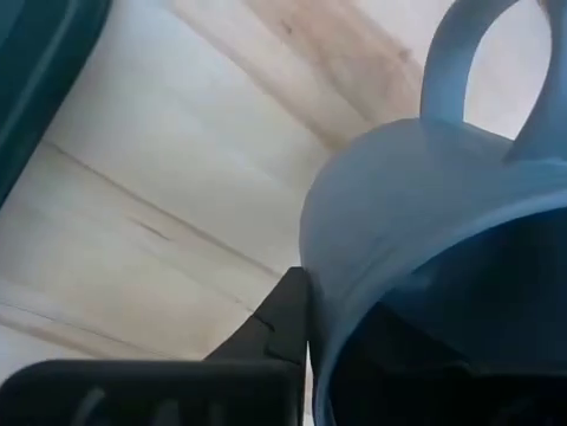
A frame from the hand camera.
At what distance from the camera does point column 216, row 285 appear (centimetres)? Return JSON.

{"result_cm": 17.0}

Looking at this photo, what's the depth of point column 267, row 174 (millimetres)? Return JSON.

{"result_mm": 160}

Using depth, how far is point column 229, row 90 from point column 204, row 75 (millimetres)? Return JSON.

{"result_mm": 10}

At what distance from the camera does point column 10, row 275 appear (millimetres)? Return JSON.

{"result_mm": 138}

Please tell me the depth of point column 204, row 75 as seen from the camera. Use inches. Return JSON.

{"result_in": 5.4}

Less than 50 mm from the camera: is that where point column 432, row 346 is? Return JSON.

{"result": false}

